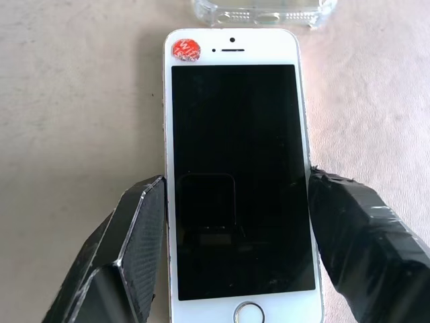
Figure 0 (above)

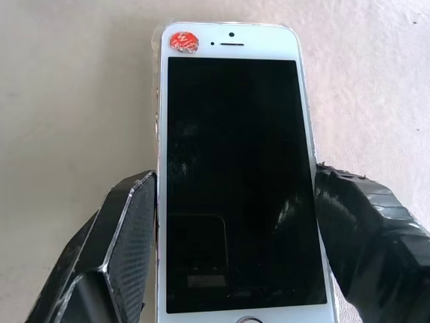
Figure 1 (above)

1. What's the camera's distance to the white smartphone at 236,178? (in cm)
9.7 cm
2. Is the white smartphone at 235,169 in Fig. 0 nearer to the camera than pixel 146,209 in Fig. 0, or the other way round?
pixel 146,209 in Fig. 0
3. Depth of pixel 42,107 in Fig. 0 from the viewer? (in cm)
10.8 cm
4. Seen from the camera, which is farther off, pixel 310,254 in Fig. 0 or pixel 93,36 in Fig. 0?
pixel 93,36 in Fig. 0
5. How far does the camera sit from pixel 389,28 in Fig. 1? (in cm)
14.2 cm
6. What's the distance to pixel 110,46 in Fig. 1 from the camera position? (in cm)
11.5 cm
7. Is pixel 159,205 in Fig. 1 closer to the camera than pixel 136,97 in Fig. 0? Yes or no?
yes
